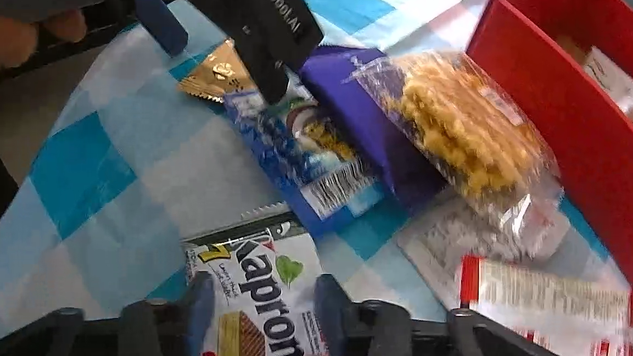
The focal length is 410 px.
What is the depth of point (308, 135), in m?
0.194
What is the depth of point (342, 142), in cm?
19.1
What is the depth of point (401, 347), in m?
0.075
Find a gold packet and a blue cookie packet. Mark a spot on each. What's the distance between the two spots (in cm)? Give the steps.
Gold packet: at (220, 76), depth ≈ 22.7 cm
Blue cookie packet: at (318, 172), depth ≈ 18.6 cm
Difference across the image ≈ 7.5 cm
Depth difference = 22.7 − 18.6 = 4.1 cm
Straight-line distance = √(difference across the image² + depth difference²) = √(7.5² + 4.1²) = 8.5 cm
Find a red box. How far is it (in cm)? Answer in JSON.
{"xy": [614, 175], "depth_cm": 15.8}
